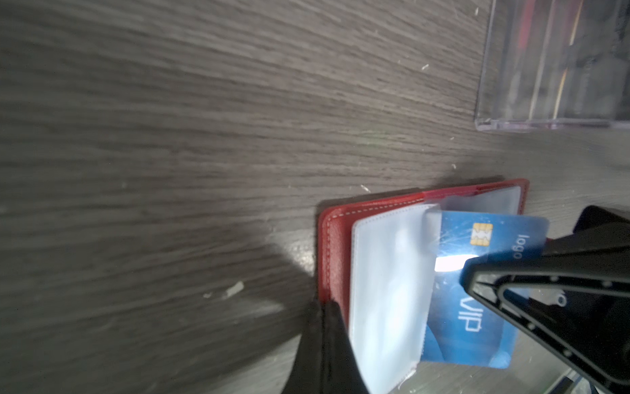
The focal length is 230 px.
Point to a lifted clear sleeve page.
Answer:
(389, 291)

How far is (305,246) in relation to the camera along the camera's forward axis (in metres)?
0.089

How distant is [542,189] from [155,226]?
264 mm

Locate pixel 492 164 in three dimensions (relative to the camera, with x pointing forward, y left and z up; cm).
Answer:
(13.9, -11.1, 1.9)

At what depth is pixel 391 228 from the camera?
103 mm

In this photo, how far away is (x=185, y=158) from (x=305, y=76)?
0.044 m

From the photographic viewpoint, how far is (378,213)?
0.326 ft

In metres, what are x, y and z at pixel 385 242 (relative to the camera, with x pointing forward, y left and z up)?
(0.104, -0.033, -0.019)

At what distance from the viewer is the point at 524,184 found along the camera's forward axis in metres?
0.160

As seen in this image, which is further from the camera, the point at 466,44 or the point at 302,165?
the point at 466,44

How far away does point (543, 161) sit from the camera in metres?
0.176

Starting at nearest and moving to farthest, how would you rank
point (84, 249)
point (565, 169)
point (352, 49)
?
point (84, 249), point (352, 49), point (565, 169)

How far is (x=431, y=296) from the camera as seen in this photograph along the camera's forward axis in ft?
0.412

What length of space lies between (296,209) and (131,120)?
53 mm

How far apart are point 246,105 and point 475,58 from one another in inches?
4.61

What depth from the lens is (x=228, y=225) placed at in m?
0.074

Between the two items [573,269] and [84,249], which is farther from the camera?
[573,269]

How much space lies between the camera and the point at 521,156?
15.6 cm

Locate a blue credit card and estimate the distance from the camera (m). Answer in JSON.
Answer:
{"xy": [481, 308], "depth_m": 0.121}
